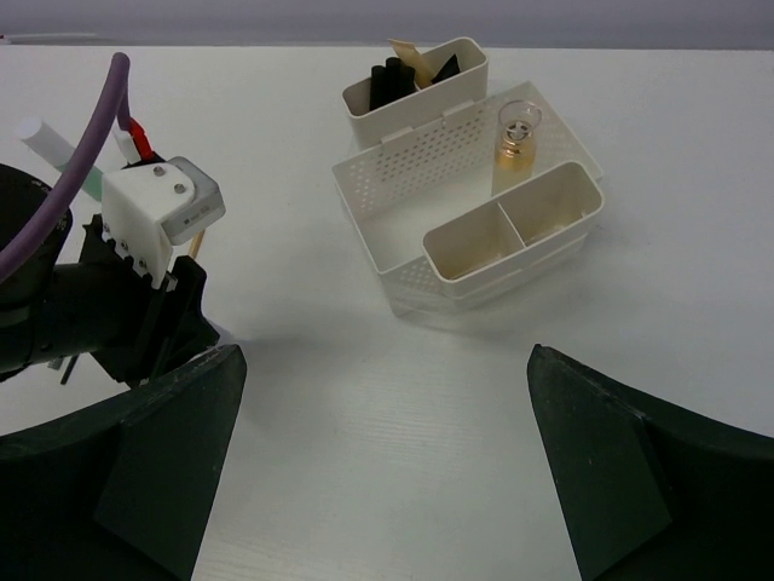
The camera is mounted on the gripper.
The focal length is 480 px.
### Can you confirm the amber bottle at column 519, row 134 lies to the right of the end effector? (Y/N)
Y

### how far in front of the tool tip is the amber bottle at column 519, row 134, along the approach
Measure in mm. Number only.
279

